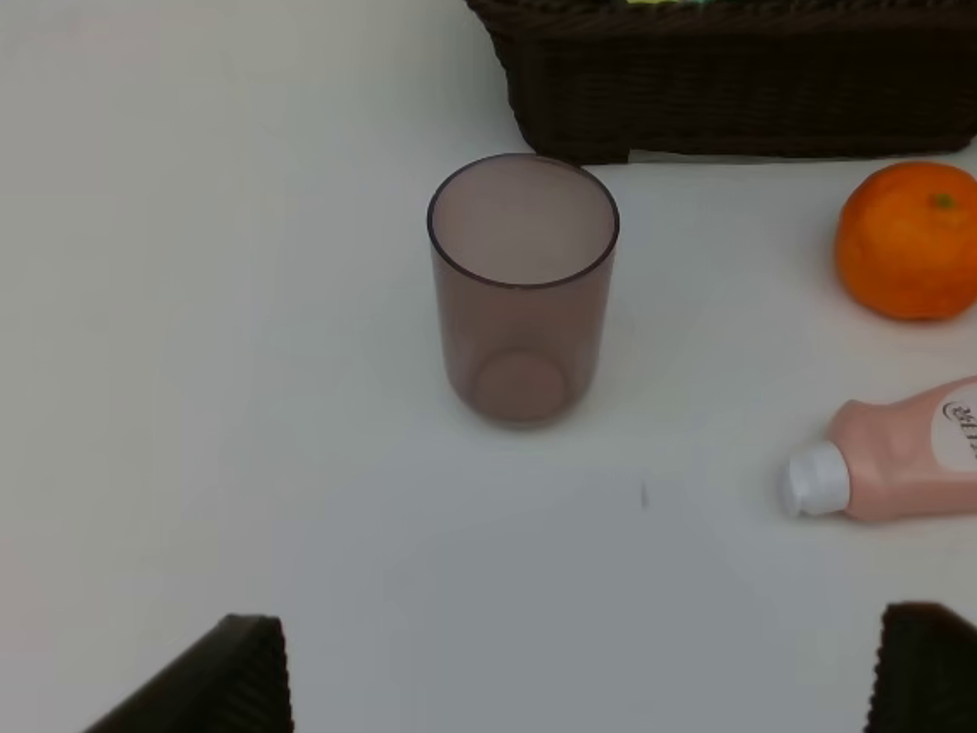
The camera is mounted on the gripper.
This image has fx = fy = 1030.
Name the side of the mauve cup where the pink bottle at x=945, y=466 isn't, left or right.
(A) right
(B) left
B
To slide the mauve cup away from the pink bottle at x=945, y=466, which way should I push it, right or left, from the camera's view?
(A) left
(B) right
A
